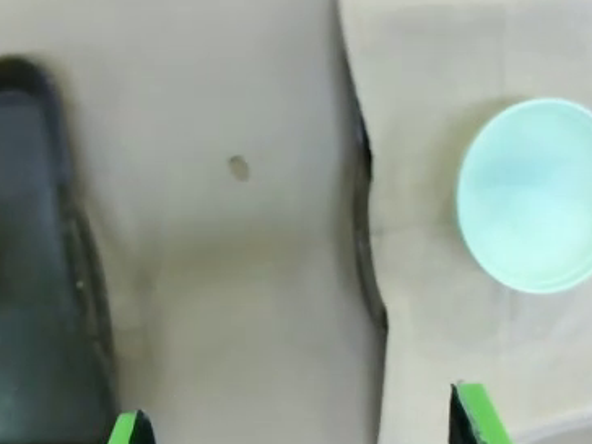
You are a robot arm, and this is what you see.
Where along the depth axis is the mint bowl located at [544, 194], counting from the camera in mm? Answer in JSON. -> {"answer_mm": 358}
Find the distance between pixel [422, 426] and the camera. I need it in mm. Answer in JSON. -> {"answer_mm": 391}
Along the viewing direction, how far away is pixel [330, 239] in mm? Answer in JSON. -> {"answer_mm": 377}
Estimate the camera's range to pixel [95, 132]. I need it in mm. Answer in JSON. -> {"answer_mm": 341}
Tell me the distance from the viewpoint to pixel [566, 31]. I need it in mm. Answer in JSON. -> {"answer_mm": 342}
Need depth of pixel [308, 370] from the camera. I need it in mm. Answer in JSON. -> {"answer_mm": 389}
